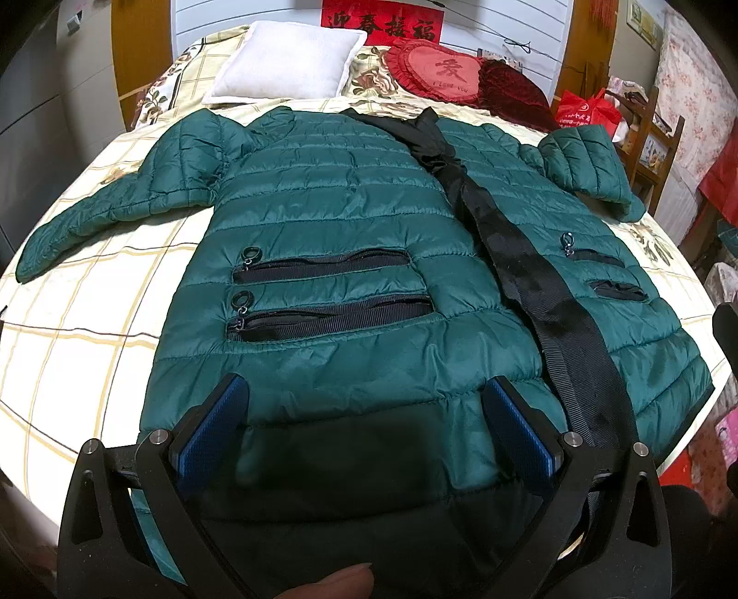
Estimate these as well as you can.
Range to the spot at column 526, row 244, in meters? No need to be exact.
0.18 meters.
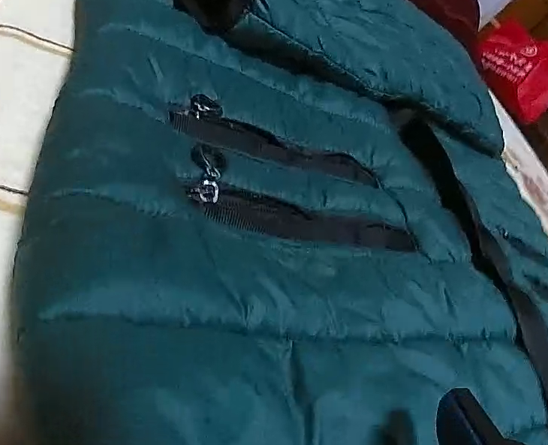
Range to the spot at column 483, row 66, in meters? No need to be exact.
1.36 meters.
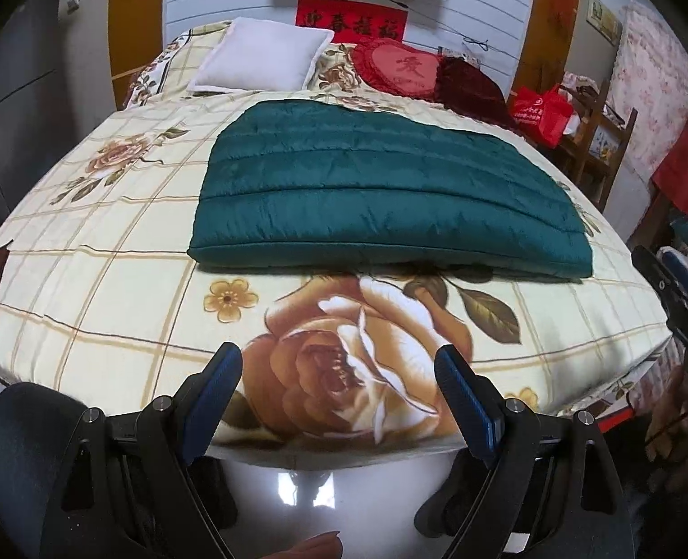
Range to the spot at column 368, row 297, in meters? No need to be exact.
0.22 meters.
